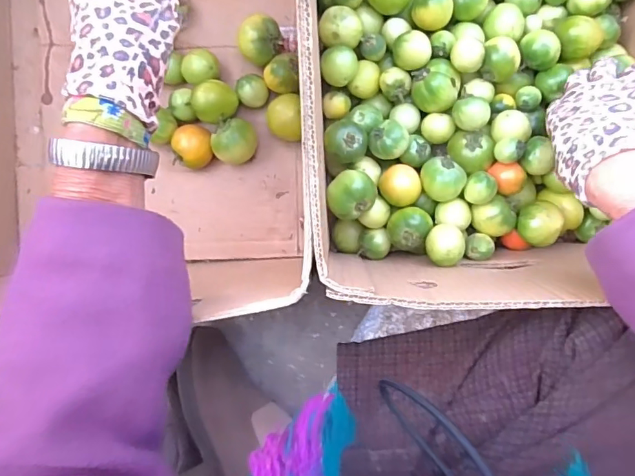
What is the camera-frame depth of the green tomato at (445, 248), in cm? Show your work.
Opposite edges: (445, 223), (445, 267)
Physical size across the view ≈ 4.1 cm
Size in the image = 267 - 223 = 44 px
Focal length ≈ 460 px
Distance = focal length * physical size / size in the image = 460 * 4.1 / 44 = 42.9 cm
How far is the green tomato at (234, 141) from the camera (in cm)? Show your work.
Opposite edges: (235, 117), (234, 166)
Physical size across the view ≈ 5.1 cm
Size in the image = sqrt((235 - 234)^2 + (166 - 117)^2) = 49 px
Distance = focal length * physical size / size in the image = 460 * 5.1 / 49 = 47.9 cm
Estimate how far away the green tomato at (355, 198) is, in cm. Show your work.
Opposite edges: (326, 194), (377, 195)
Physical size across the view ≈ 4.8 cm
Size in the image = sqrt((377 - 326)^2 + (195 - 194)^2) = 51 px
Distance = focal length * physical size / size in the image = 460 * 4.8 / 51 = 43.3 cm
